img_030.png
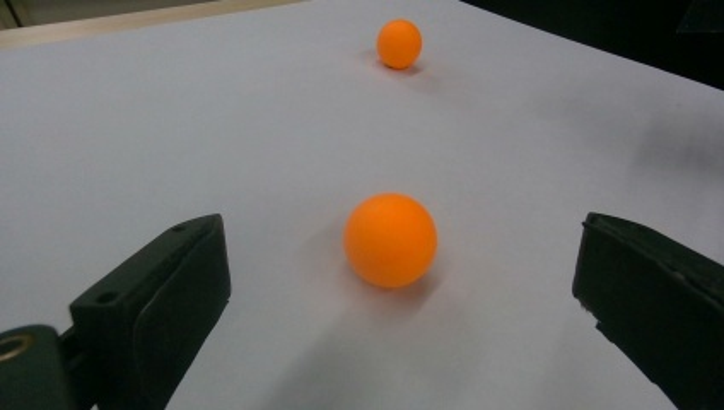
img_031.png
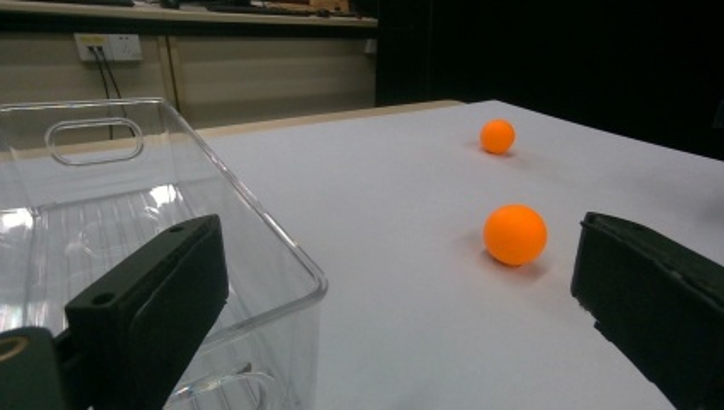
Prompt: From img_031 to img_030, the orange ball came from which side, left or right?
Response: right

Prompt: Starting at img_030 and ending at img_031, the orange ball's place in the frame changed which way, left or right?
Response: right

